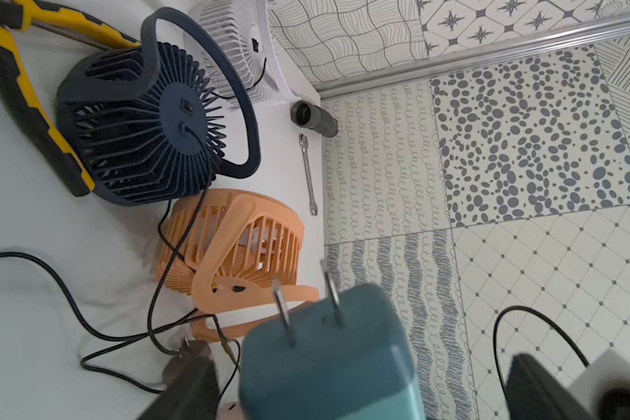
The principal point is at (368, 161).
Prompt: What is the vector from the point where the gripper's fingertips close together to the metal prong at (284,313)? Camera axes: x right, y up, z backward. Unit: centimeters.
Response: -2.1, 1.3, -0.5

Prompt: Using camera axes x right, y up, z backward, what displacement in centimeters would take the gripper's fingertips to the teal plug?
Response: -0.7, 0.1, 0.8

